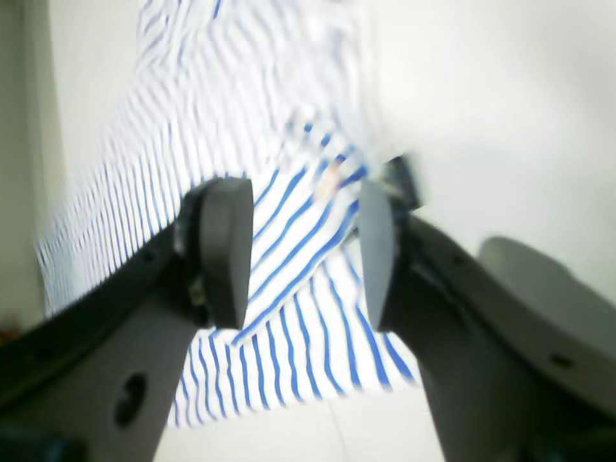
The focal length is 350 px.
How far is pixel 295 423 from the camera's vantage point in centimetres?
24.4

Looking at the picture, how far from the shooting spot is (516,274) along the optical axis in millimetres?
161

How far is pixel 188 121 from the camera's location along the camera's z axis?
340 mm

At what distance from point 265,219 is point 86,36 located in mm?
507

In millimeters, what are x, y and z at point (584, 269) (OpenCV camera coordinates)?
(114, 16, 146)

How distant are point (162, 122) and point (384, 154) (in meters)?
0.271

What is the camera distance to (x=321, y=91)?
0.237m

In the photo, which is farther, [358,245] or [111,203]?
[111,203]

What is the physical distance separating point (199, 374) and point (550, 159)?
30.4cm

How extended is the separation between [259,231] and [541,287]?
0.596 feet

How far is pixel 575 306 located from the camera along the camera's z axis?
14.7 cm

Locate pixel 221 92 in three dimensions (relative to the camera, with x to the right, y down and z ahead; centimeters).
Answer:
(-7.6, -12.2, 30.8)

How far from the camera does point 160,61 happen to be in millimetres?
379

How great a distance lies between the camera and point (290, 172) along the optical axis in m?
0.251

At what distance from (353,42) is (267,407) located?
0.260 m

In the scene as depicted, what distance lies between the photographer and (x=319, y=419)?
23.1 centimetres

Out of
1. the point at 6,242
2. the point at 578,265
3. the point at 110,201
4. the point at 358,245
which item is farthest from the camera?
the point at 6,242

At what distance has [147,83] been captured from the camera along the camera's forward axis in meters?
0.398

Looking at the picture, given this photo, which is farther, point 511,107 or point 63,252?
point 63,252

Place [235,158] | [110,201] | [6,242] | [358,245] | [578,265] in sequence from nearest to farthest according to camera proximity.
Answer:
[578,265] → [358,245] → [235,158] → [110,201] → [6,242]

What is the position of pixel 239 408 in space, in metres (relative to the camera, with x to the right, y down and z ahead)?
(-0.055, 0.142, 0.280)

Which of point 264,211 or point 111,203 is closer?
point 264,211

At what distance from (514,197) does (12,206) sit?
822 millimetres
